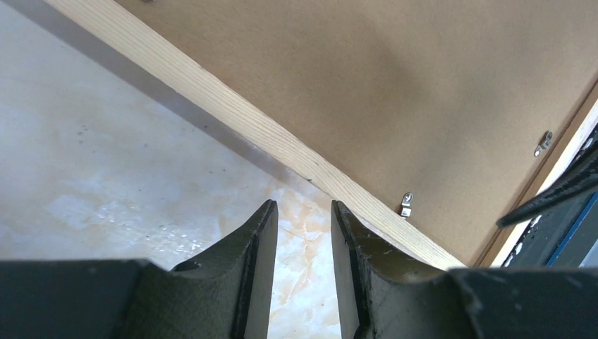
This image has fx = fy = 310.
I'd like the distance from the camera to the metal clip @ <407, 205>. A rough figure will do. Answer: ~0.21 meters
I'd like the distance from the camera to the brown backing board @ <395, 85>. A rough figure will do. Answer: ~0.18 meters
I'd like the distance from the camera to the spot at pixel <517, 20>. A rough figure will do. Answer: ~0.21 meters
